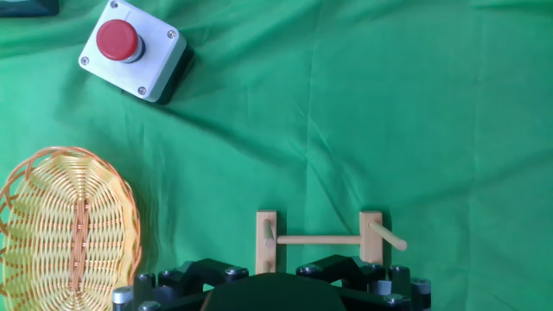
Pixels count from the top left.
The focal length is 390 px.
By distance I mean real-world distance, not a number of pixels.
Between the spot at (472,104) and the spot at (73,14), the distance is 439 millimeters.
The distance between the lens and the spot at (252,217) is 424 millimeters.
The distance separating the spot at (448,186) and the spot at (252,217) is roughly 215 millimeters.
